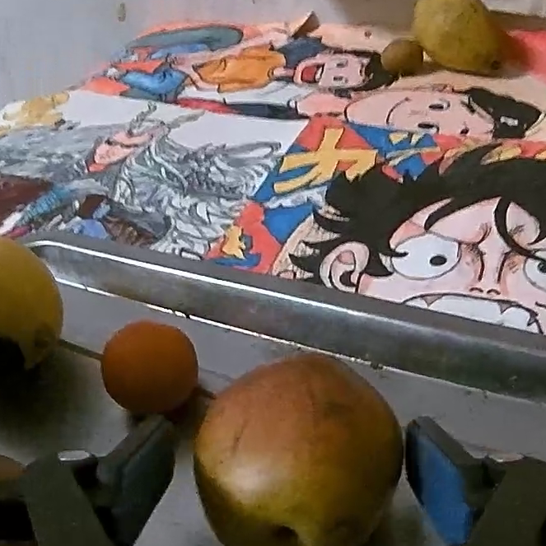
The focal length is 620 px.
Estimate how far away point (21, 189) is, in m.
0.34
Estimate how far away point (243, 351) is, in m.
0.23
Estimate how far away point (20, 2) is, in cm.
59.5
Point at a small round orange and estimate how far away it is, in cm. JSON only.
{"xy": [147, 362], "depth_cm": 19.7}
